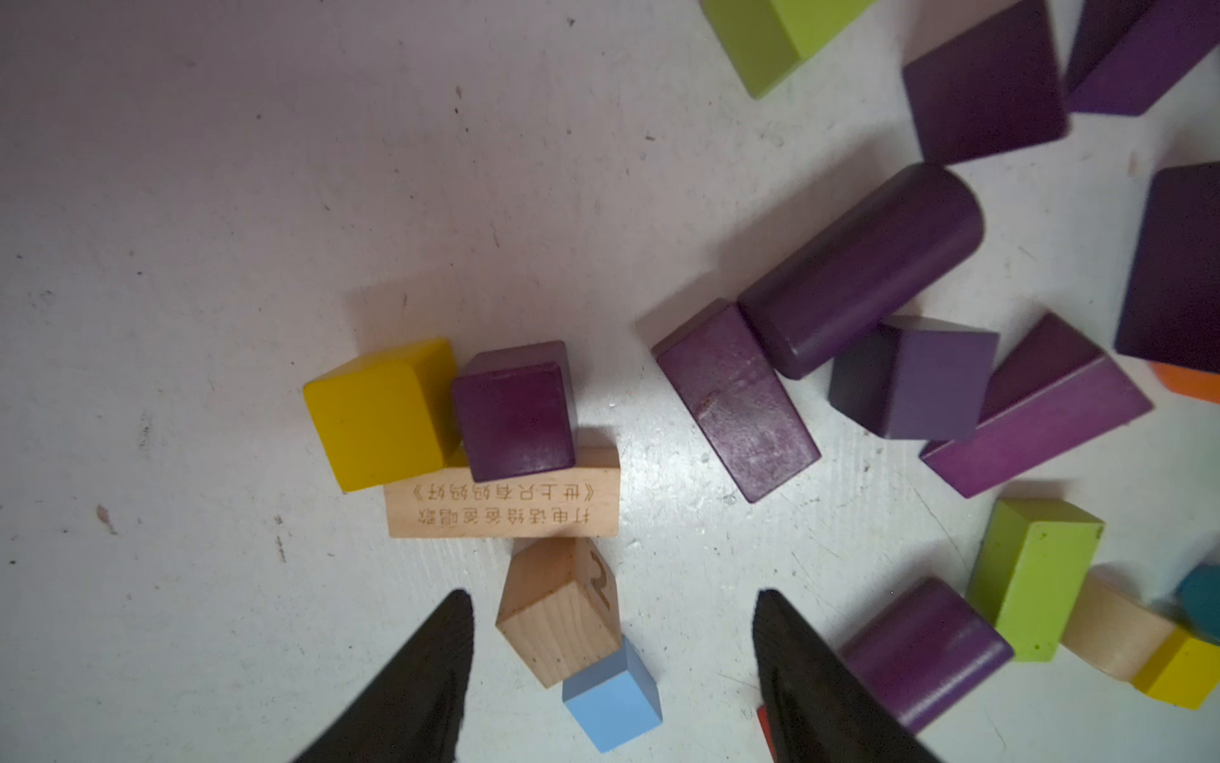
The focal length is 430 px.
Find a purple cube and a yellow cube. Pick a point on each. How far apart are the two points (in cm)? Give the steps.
Purple cube: at (713, 364), depth ≈ 12.8 cm
Yellow cube: at (379, 404), depth ≈ 10.9 cm
Difference in the image plane ≈ 9.1 cm
Depth difference = 12.8 - 10.9 = 1.9 cm
Distance = √(difference in the image plane² + depth difference²) = √(9.1² + 1.9²) = 9.3 cm
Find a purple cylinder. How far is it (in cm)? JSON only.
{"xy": [929, 650], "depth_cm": 15.3}
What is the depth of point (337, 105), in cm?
11.8
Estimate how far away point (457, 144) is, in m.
0.122
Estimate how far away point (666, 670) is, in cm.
17.6
